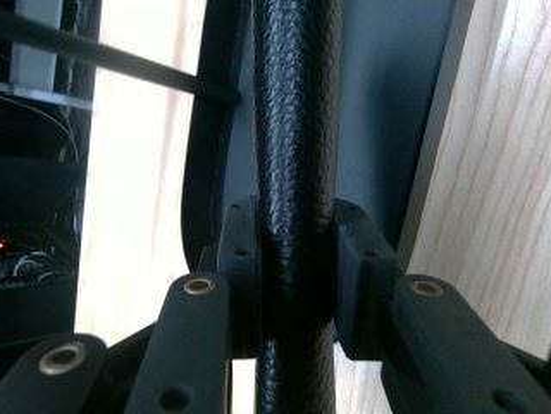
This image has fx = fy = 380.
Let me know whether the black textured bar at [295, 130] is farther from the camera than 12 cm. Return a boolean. false
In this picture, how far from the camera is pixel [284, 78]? around 9 cm
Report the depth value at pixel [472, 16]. around 18 cm
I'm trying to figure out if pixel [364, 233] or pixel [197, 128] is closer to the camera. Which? pixel [364, 233]
